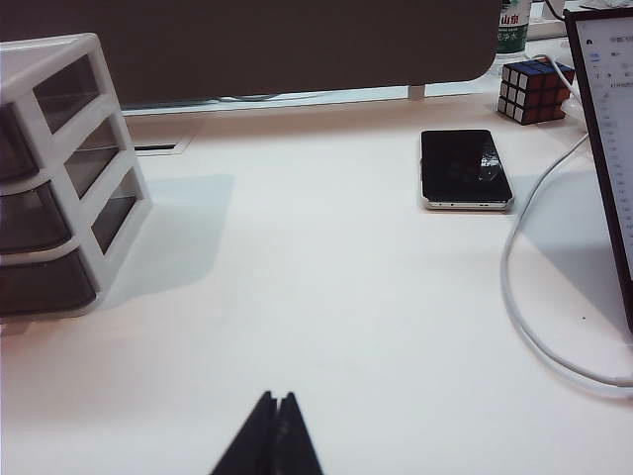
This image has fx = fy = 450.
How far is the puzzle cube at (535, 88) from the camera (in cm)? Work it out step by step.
Actual size: about 7.9 cm
Edges: (530, 123), (540, 57)
Size in the image = sqrt((540 - 530)^2 + (123 - 57)^2) = 67 px
Distance = focal length * actual size / size in the image = 450 * 7.9 / 67 = 53.1 cm
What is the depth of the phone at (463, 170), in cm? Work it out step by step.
Actual size: about 7.6 cm
Edges: (420, 170), (503, 170)
Size in the image = 503 - 420 = 83 px
Distance = focal length * actual size / size in the image = 450 * 7.6 / 83 = 41.2 cm
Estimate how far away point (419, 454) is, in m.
0.217
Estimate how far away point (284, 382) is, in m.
0.258
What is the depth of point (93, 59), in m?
0.343
